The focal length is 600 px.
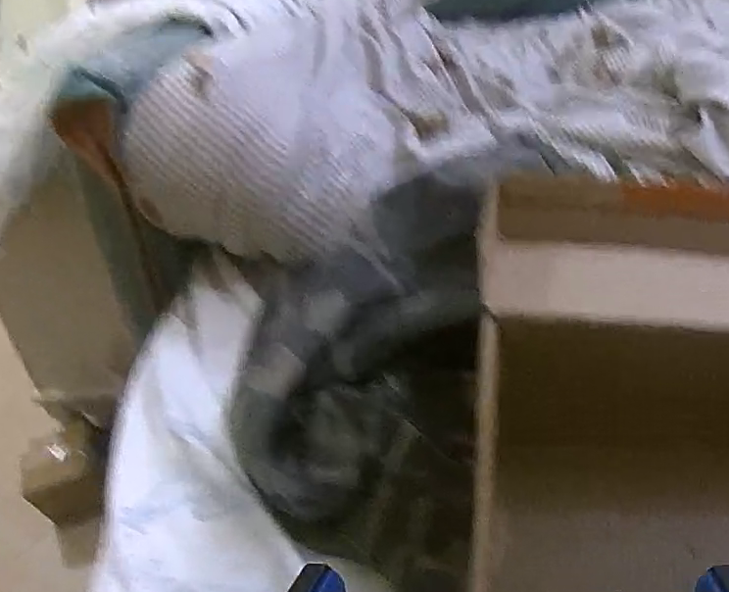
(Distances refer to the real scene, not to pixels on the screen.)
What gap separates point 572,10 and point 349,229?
1228 millimetres

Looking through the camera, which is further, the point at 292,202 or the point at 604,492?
the point at 292,202

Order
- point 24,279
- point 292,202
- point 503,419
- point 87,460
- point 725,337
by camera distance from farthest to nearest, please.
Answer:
point 87,460
point 24,279
point 292,202
point 503,419
point 725,337

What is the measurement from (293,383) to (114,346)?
0.638 metres

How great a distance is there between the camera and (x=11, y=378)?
129.9 cm

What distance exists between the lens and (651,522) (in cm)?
27.4

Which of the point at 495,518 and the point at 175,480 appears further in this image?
the point at 175,480

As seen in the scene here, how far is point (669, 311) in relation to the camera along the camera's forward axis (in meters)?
0.249

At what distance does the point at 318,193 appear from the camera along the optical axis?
47.7 centimetres

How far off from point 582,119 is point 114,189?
49.1 cm

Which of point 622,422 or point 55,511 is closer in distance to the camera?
point 622,422

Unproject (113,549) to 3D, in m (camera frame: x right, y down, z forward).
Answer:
(-0.165, 0.144, 0.331)

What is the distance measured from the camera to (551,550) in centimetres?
27.5

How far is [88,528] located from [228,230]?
27.39 inches

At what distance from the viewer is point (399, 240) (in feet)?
1.395

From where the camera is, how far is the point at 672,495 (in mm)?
282

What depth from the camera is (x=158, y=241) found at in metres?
0.537

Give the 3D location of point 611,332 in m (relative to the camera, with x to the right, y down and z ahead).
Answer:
(0.105, 0.014, 0.243)

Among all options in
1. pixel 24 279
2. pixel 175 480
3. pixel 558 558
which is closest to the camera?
pixel 558 558

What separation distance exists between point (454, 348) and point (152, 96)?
0.335 m

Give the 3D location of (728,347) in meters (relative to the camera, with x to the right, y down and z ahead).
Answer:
(0.160, 0.019, 0.233)

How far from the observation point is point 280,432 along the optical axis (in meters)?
0.319

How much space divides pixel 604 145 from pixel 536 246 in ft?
0.867
